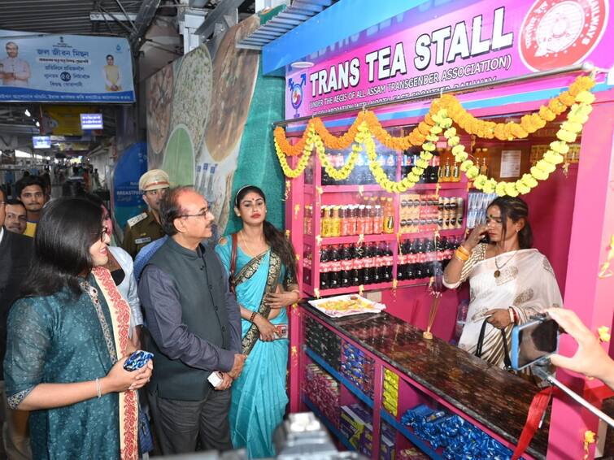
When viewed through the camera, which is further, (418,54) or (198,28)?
(198,28)

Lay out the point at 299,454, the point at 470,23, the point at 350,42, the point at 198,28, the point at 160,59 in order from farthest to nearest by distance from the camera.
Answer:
the point at 160,59
the point at 198,28
the point at 350,42
the point at 470,23
the point at 299,454

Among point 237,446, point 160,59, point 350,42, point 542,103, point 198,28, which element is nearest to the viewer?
point 542,103

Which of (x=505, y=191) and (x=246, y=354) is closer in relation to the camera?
(x=505, y=191)

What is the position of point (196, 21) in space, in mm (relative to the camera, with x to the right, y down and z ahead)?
(-1632, -3079, 6395)

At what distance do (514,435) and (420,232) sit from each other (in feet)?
7.84

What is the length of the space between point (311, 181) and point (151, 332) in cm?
185

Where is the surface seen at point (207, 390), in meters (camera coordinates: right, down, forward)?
(-0.58, 0.94, 2.53)

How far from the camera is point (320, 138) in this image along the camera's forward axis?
10.1 ft

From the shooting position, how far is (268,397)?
334cm

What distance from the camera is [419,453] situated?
2.56 meters

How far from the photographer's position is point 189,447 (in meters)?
2.52

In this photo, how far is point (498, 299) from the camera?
3018 mm

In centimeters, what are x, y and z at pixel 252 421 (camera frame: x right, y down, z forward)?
(-42, 146, 330)

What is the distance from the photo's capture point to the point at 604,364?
1230mm

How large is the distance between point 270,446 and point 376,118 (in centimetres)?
259

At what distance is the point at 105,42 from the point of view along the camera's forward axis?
7.12m

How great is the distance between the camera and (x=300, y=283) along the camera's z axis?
3770 mm

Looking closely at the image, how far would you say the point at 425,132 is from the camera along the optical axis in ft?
6.68

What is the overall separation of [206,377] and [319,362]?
47.3 inches

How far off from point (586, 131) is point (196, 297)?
6.39 feet

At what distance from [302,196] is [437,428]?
2.10 metres

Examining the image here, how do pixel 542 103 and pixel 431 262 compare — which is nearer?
pixel 542 103
